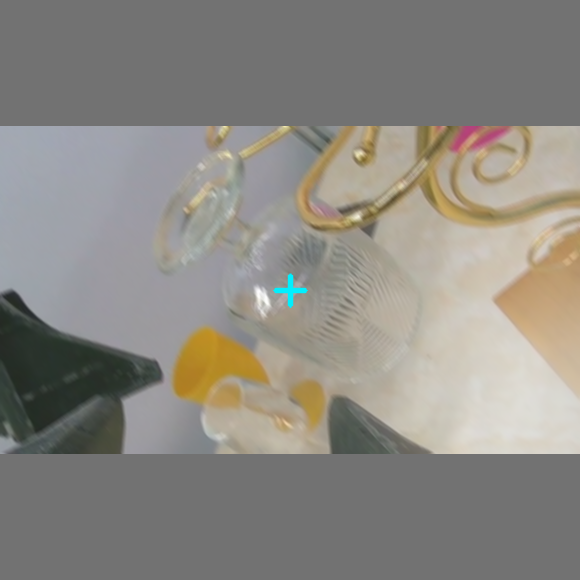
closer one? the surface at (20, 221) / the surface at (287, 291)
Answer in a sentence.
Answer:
Weighing the surface at (20, 221) against the surface at (287, 291) for camera distance, the nearer is the surface at (287, 291).
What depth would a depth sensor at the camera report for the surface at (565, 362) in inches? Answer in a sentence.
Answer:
The camera is separated from the surface at (565, 362) by 15.9 inches.
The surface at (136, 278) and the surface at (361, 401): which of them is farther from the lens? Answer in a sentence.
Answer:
Between the surface at (136, 278) and the surface at (361, 401), the object deeper in the scene is the surface at (136, 278).
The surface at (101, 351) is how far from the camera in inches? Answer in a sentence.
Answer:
Looking through the camera, the surface at (101, 351) is about 10.9 inches away.
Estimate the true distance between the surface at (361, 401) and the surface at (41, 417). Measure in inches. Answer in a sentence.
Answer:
A string stretched from the surface at (361, 401) to the surface at (41, 417) would measure 14.8 inches.
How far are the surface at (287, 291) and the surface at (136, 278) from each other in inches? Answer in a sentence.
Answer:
The real-world distance between the surface at (287, 291) and the surface at (136, 278) is approximately 21.5 inches.
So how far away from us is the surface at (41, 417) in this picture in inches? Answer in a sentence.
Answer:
In this image, the depth of the surface at (41, 417) is roughly 10.2 inches.
